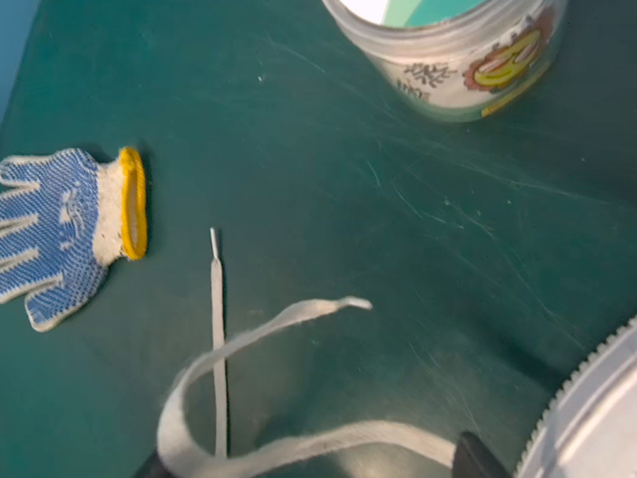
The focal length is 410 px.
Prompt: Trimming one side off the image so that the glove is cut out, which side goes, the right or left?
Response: Left

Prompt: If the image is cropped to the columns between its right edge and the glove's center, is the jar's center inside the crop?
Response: Yes

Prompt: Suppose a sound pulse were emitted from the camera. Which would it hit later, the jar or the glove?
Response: The glove

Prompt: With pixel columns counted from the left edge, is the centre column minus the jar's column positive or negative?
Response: Negative

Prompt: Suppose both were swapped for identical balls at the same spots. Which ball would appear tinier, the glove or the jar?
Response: The glove

